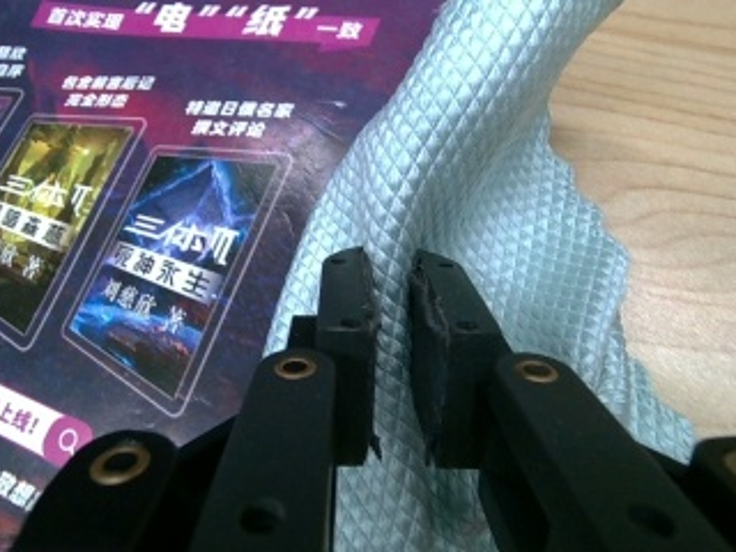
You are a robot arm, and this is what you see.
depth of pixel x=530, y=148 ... 10.4 centimeters
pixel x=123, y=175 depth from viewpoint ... 13.7 centimeters
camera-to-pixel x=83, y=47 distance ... 15.4 centimeters
